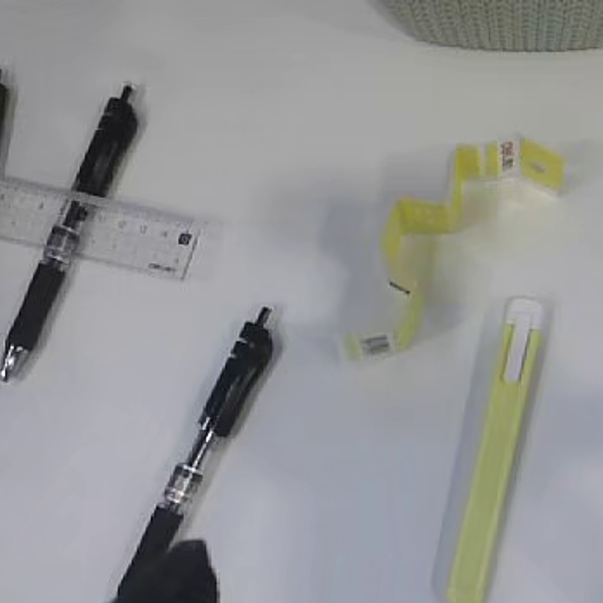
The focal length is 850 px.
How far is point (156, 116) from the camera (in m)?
0.40
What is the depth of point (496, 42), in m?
0.38
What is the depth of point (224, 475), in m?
0.36
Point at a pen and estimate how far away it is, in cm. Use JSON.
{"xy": [115, 130], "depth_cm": 39.1}
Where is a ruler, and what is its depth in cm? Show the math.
Location: (149, 241)
Endpoints: (26, 244), (40, 184)
Span in pixels = √((40 - 26)² + (244 - 184)²) = 62 px
Actual span ≈ 2.7 cm
Depth = focal length · actual span / span in pixels = 850 · 2.7 / 62 = 37.0 cm
